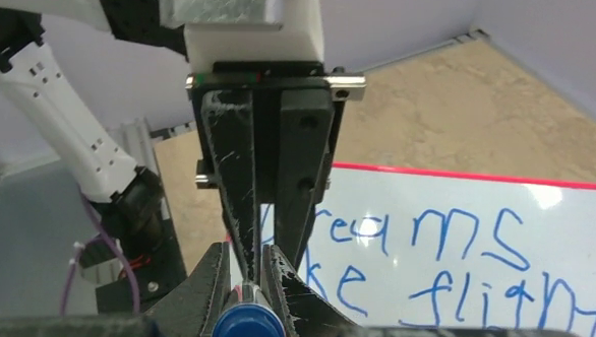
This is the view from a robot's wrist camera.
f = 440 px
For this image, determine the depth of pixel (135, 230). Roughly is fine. 22 inches.
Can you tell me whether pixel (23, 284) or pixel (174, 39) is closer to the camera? Pixel (174, 39).
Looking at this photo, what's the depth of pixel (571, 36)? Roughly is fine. 32 inches.
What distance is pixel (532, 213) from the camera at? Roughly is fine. 18 inches.
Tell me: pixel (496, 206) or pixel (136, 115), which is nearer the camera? Pixel (496, 206).
